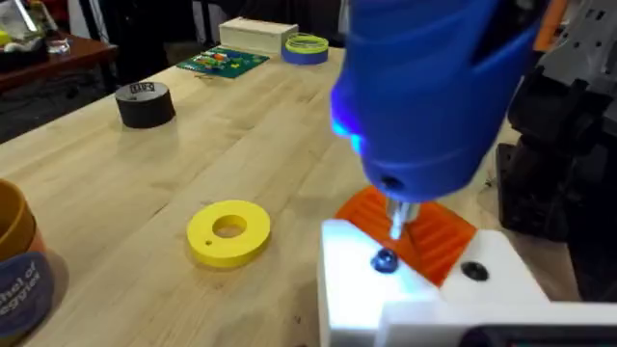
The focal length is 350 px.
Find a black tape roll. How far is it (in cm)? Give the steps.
Location: (146, 103)
Endpoints: (120, 110), (170, 98)
Apparent span = √((170 − 120)² + (110 − 98)²) = 51 px
Real span ≈ 8.2 cm
Depth = focal length × real span ÷ apparent span = 350 × 8.2 ÷ 51 = 56.3 cm
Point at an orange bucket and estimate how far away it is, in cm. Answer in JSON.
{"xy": [14, 265], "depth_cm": 26.1}
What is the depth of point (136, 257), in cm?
36.6
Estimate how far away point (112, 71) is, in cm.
206.3
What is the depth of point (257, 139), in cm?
57.1
